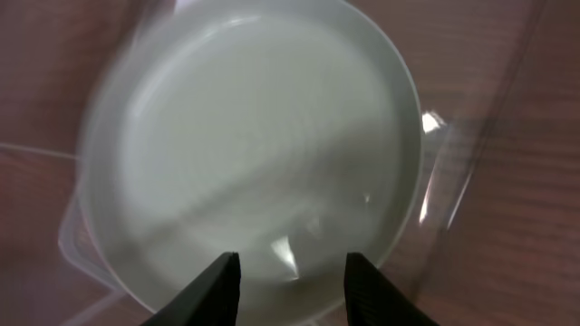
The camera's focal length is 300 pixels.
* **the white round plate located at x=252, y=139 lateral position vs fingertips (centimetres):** left: 2
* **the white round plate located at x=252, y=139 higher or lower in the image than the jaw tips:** higher
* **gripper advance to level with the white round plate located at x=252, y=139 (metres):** 0.10
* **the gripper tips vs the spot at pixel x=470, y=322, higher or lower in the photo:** higher
